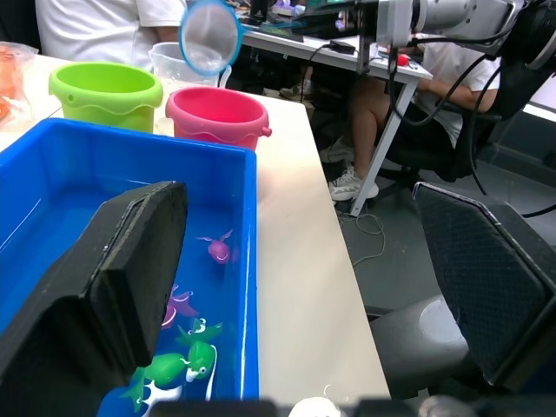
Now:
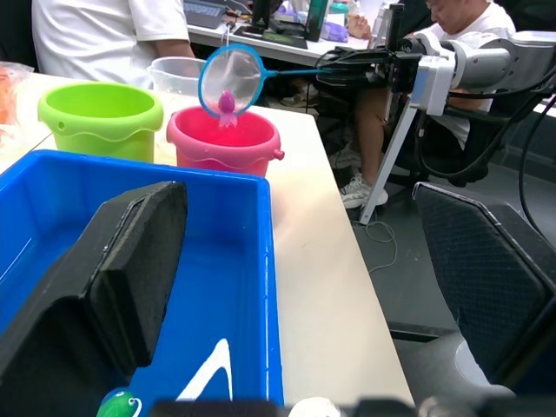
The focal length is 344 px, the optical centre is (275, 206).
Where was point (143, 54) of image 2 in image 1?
[145, 39]
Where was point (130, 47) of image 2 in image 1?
[133, 32]
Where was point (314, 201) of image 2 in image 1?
[299, 180]
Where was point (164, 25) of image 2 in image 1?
[167, 12]
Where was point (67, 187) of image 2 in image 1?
[75, 152]
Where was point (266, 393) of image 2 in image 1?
[244, 312]
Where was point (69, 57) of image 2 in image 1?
[73, 40]
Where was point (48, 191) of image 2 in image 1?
[58, 155]
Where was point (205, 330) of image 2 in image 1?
[196, 278]
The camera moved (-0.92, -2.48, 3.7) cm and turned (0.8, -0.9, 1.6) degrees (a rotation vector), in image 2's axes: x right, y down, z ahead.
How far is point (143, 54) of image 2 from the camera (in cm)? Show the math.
In image 1: (145, 39)
Lens distortion: small
Without the rotation = (145, 39) rotated by (-0.8, 0.9, -1.6) degrees = (147, 49)
Parallax in y = 49 - 54 = -5 px, too small to triangulate
Estimated depth: about 89.2 cm
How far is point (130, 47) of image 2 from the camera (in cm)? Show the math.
In image 1: (133, 32)
Lens distortion: small
Without the rotation = (133, 32) rotated by (-0.8, 0.9, -1.6) degrees = (136, 43)
Parallax in x = 136 - 130 = 6 px, too small to triangulate
Estimated depth: about 86.2 cm
